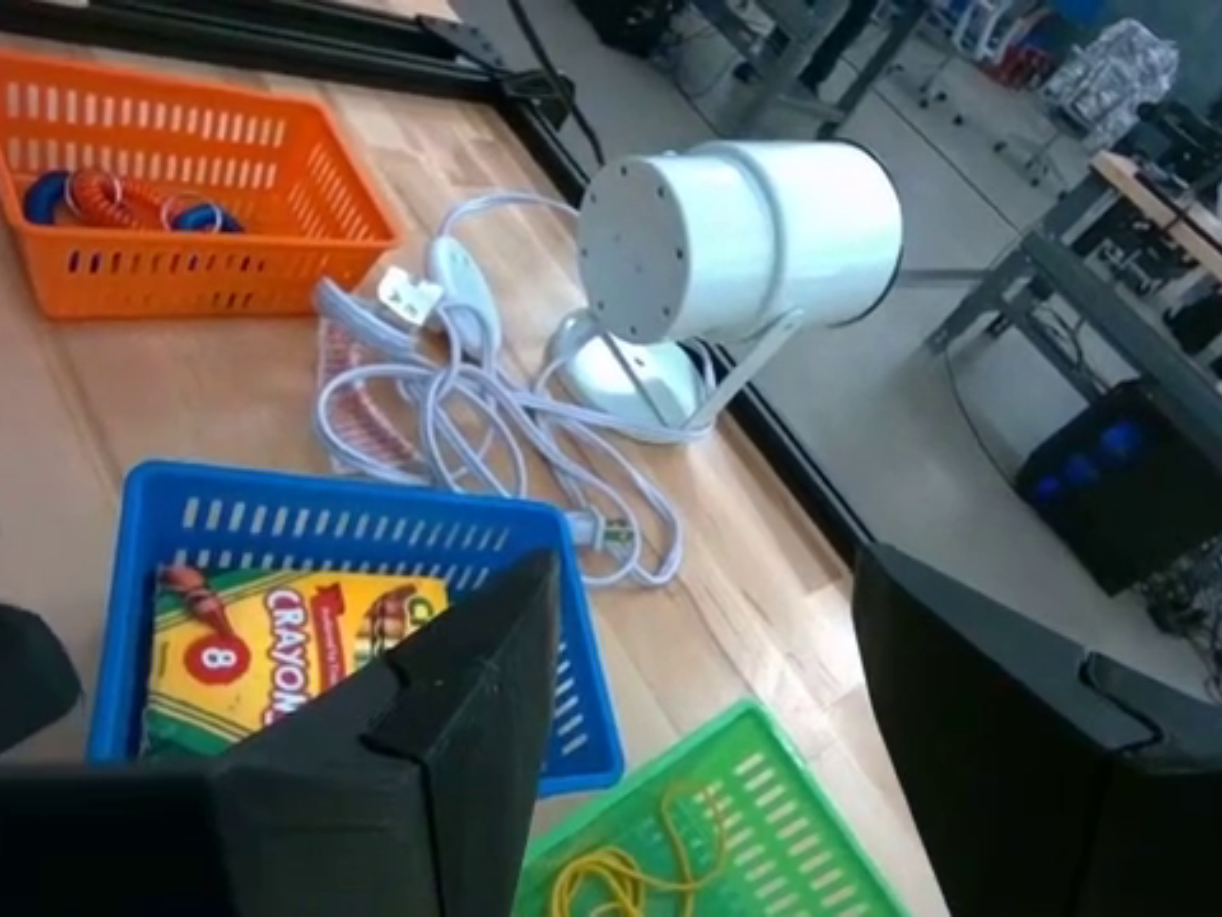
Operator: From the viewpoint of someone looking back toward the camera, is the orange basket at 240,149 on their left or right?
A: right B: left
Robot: A
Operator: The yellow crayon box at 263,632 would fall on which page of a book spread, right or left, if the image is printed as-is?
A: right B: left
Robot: B
